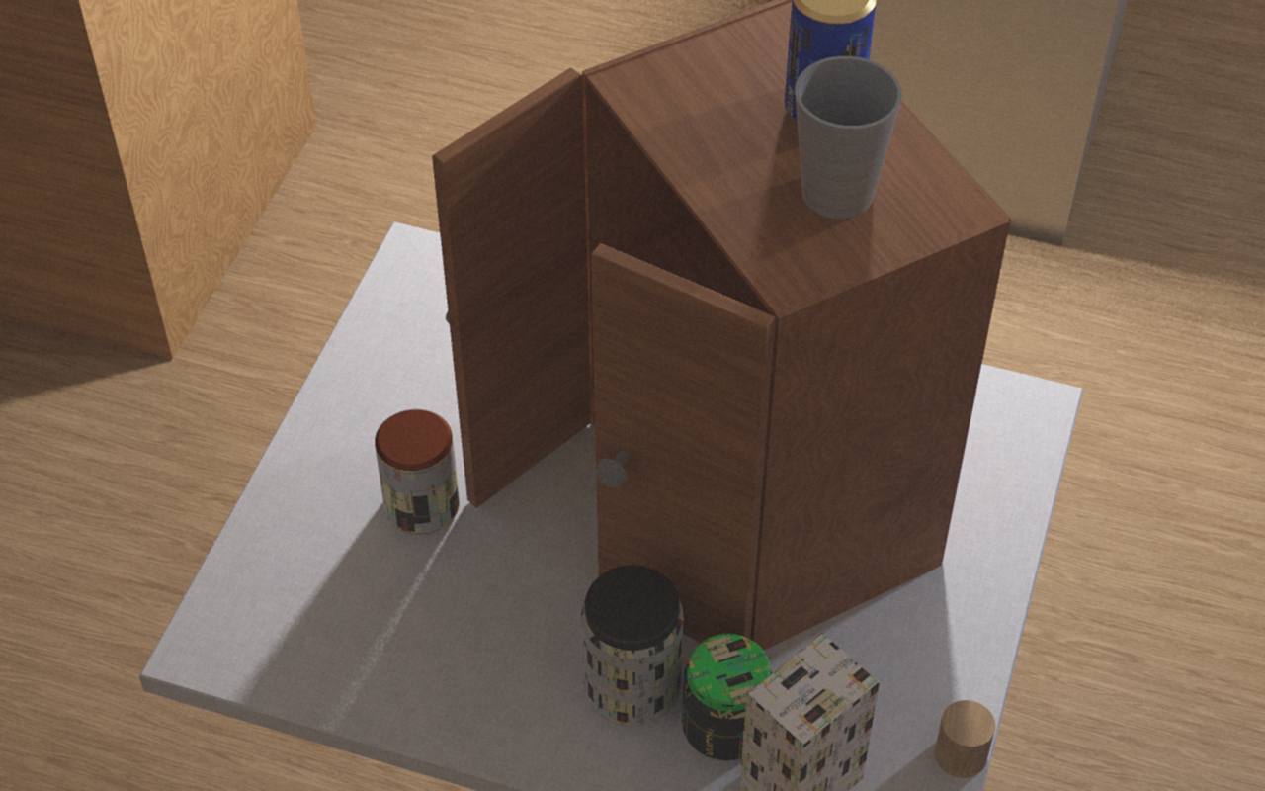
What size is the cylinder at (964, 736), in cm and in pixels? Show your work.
Physical size ≈ 7.0 cm
Opposite edges: (955, 776), (974, 701)
Size in the image = sqrt((974 - 955)^2 + (776 - 701)^2) = 77 px
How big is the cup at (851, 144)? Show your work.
Physical size ≈ 12.3 cm
Opposite edges: (846, 57), (856, 215)
Size in the image = sqrt((856 - 846)^2 + (215 - 57)^2) = 158 px
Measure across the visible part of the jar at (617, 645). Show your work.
Physical size ≈ 8.6 cm
Opposite edges: (582, 645), (681, 645)
Size in the image = 681 - 582 = 99 px
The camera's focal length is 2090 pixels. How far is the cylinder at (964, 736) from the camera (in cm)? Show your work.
Depth = focal length * physical size / size in the image = 2090 * 7.0 / 77 = 190.0 cm
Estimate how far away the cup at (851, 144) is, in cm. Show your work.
Depth = focal length * physical size / size in the image = 2090 * 12.3 / 158 = 162.7 cm
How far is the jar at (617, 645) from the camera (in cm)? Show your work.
Depth = focal length * physical size / size in the image = 2090 * 8.6 / 99 = 181.6 cm
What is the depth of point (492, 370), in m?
1.923
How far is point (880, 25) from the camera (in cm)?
293.4
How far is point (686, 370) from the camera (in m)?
1.664
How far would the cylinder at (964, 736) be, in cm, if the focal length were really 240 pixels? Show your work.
Depth = focal length * physical size / size in the image = 240 * 7.0 / 77 = 21.8 cm
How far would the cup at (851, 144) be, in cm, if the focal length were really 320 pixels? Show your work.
Depth = focal length * physical size / size in the image = 320 * 12.3 / 158 = 24.9 cm
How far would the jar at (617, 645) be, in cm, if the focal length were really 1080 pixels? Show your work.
Depth = focal length * physical size / size in the image = 1080 * 8.6 / 99 = 93.8 cm
